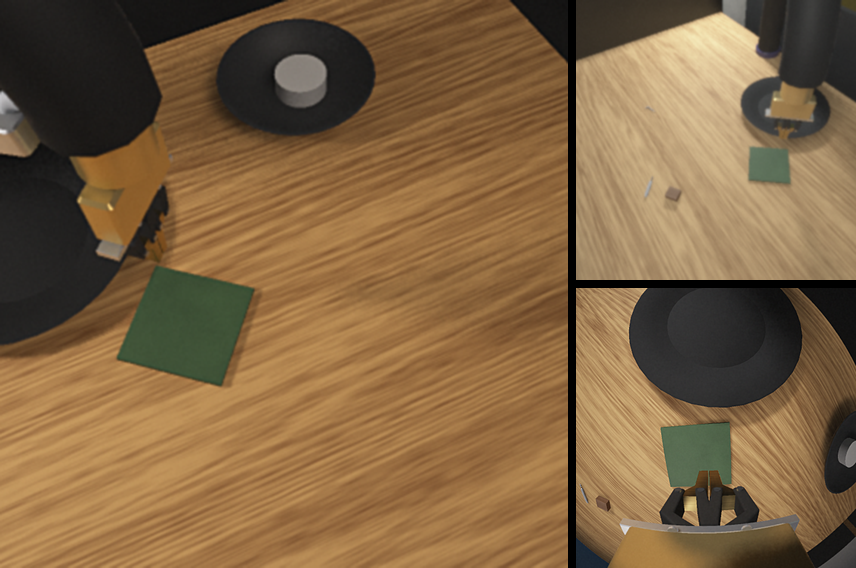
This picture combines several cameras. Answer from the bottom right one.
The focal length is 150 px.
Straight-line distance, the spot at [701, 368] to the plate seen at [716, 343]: 44 millimeters.
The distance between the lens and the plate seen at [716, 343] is 185 millimeters.
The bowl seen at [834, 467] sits 237 millimeters from the camera.
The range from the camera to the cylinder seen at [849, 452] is 207 millimeters.
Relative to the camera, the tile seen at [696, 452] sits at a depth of 213 millimeters.
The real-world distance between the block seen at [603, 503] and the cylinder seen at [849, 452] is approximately 496 millimeters.
